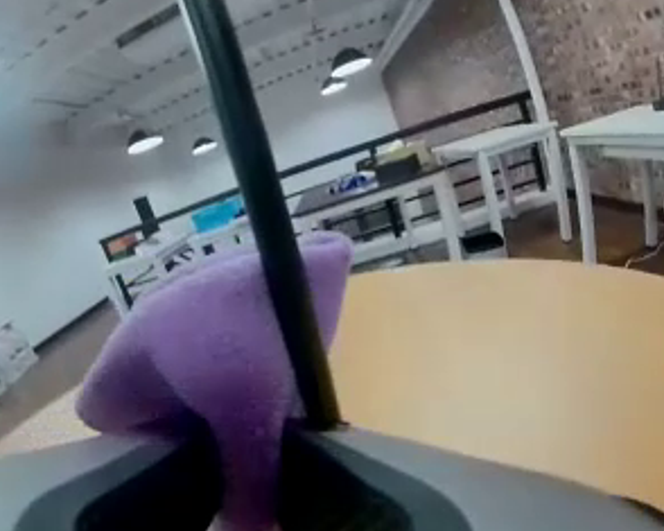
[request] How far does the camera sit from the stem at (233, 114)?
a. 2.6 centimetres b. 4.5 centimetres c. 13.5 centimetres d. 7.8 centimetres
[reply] d.
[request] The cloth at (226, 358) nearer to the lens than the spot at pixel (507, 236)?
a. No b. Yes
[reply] b.
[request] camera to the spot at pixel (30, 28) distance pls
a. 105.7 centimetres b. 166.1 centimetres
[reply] b.
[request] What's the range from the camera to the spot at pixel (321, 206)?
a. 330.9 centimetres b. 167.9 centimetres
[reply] b.
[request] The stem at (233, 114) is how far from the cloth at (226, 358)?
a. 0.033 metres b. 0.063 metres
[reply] b.
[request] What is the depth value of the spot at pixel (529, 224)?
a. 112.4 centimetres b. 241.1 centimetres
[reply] b.
